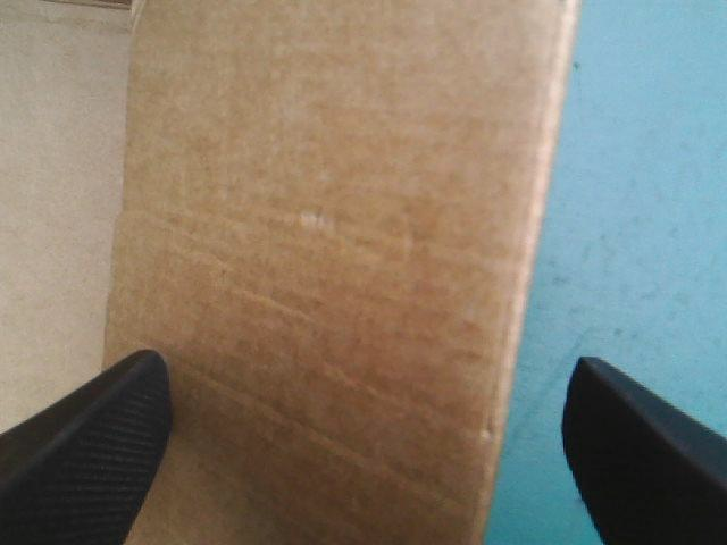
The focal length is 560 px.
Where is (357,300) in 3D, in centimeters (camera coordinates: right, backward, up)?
(-0.1, -9.1, -0.9)

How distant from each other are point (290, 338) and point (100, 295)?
12.5 centimetres

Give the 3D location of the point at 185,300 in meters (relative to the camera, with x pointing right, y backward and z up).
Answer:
(-0.038, -0.122, -0.012)

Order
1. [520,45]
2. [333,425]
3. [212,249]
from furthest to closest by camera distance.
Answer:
[212,249] → [333,425] → [520,45]

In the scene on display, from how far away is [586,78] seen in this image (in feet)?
0.61

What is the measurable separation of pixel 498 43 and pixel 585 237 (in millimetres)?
130

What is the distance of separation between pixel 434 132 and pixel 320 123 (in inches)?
0.90

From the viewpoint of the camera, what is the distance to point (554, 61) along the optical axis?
0.232 feet

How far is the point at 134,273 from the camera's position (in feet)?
0.45

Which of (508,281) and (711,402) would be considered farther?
(711,402)

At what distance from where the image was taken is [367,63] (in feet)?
0.29

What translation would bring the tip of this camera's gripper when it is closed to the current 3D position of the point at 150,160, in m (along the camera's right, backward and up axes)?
(-0.051, -0.010, 0.052)

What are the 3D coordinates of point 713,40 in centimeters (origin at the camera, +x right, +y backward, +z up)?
(11.3, -18.2, 6.6)

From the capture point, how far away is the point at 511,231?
74 mm

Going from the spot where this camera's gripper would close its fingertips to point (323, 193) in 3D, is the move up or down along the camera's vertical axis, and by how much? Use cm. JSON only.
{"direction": "up", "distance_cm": 4.1}

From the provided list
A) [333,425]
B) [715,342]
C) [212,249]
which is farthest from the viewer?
[715,342]

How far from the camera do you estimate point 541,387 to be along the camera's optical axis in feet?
0.64

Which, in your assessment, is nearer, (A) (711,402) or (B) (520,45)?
(B) (520,45)

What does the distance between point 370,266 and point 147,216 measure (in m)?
0.07

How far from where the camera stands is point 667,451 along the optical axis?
86 mm

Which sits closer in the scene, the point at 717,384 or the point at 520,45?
the point at 520,45

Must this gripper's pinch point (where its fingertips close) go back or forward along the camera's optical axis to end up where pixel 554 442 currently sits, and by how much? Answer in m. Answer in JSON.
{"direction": "forward", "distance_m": 0.075}

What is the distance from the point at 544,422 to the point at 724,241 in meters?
0.09

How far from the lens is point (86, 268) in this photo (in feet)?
0.65

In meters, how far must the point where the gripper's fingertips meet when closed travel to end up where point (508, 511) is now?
0.11

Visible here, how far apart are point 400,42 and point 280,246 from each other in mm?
41

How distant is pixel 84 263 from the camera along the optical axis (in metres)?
0.20
